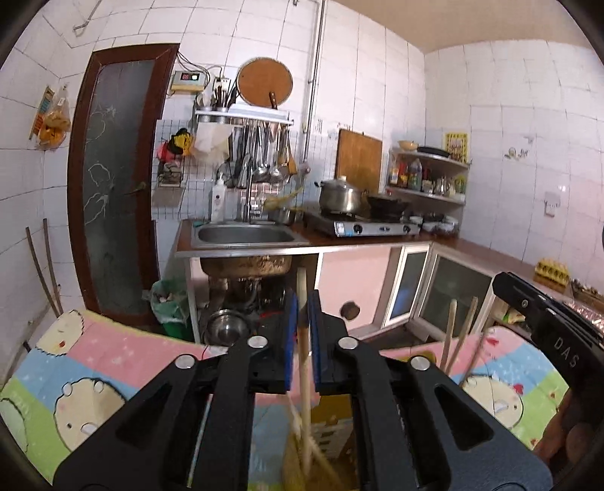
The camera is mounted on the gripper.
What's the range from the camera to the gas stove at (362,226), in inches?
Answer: 47.4 in.
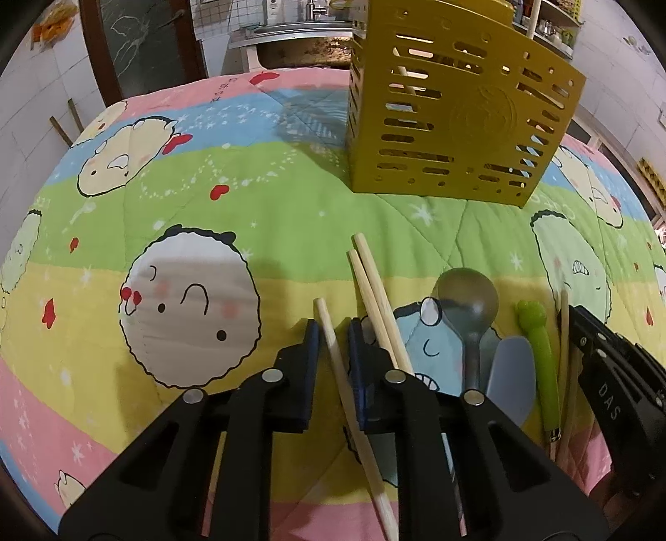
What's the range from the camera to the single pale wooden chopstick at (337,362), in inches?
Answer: 4.4 in.
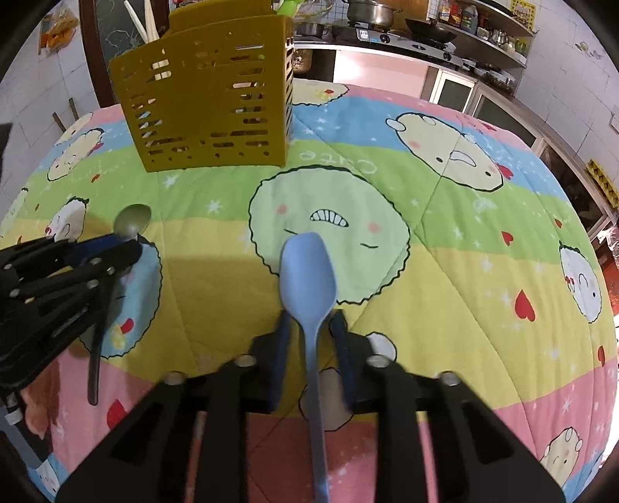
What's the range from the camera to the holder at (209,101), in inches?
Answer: 5.7 in.
